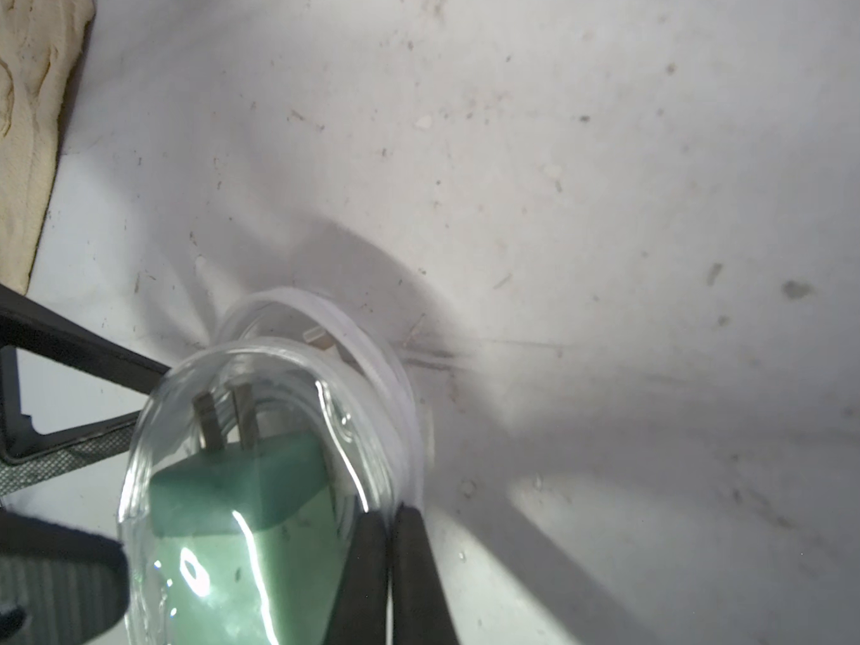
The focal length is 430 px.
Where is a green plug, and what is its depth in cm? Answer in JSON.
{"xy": [250, 551], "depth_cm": 9.5}
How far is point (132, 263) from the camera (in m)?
0.196
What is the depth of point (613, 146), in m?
0.081
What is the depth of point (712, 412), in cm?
7.4
